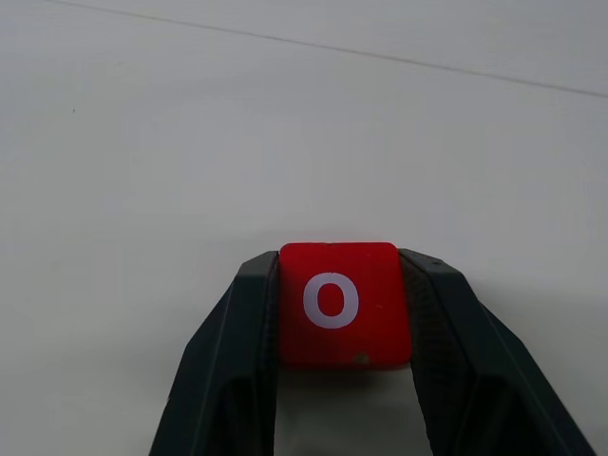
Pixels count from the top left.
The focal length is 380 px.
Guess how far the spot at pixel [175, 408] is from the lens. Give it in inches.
Close to 2.2 inches.

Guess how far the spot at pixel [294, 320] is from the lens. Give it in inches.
Close to 3.3 inches.

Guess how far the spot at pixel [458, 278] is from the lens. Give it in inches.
Close to 2.9 inches.

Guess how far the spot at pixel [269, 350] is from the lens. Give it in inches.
Close to 2.7 inches.

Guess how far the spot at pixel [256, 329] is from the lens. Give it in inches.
Close to 2.5 inches.

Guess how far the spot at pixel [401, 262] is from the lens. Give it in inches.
Close to 3.6 inches.

